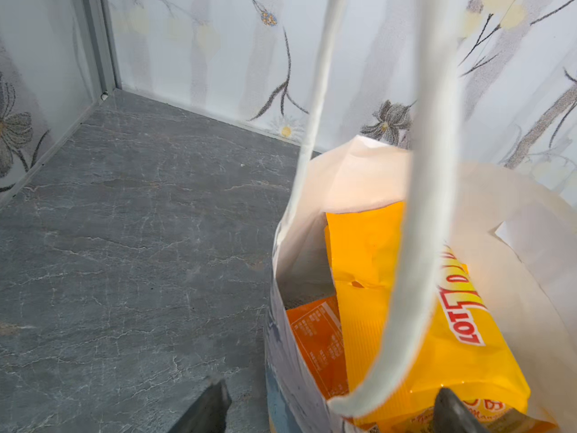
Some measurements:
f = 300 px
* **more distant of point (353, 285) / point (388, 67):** point (388, 67)
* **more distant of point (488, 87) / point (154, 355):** point (488, 87)
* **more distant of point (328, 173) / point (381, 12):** point (381, 12)
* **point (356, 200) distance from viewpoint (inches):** 7.8
